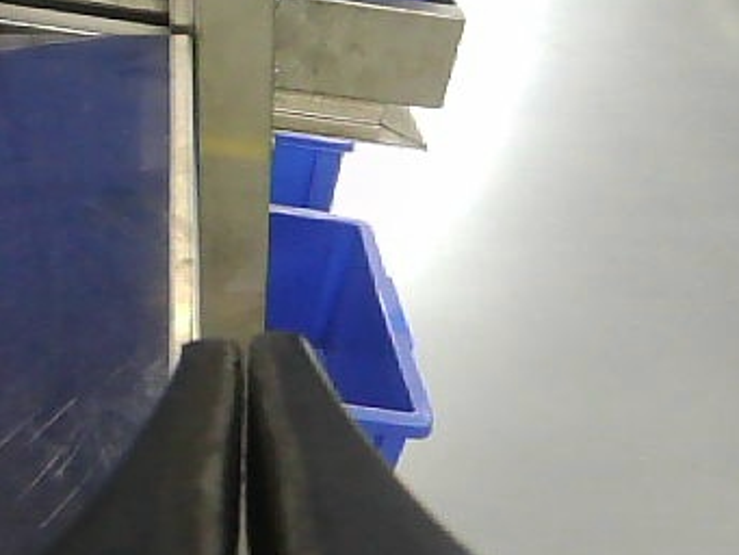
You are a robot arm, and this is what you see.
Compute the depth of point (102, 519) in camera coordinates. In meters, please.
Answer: 0.081
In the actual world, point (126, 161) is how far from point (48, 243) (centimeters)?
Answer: 7.9
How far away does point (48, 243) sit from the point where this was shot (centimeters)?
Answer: 42.4
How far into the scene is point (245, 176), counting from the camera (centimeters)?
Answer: 69.0
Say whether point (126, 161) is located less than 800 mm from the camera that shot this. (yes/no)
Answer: Yes.
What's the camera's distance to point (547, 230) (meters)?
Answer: 2.041
